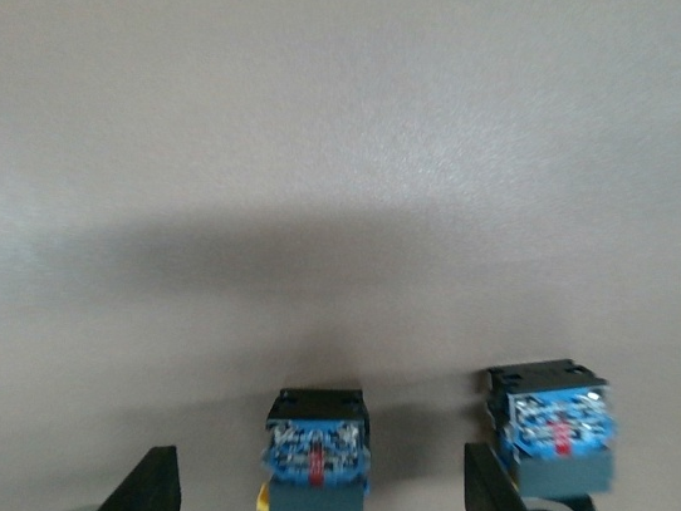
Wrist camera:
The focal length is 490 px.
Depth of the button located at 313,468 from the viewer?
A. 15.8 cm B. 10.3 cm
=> A.
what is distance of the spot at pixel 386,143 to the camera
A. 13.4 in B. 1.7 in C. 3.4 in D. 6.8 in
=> D.
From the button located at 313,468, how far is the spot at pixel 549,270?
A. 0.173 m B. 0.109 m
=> B.
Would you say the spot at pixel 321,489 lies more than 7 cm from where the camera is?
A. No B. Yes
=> B.
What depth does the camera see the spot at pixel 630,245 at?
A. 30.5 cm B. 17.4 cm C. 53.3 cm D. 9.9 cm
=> B.
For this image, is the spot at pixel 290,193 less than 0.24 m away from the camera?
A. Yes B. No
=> A.
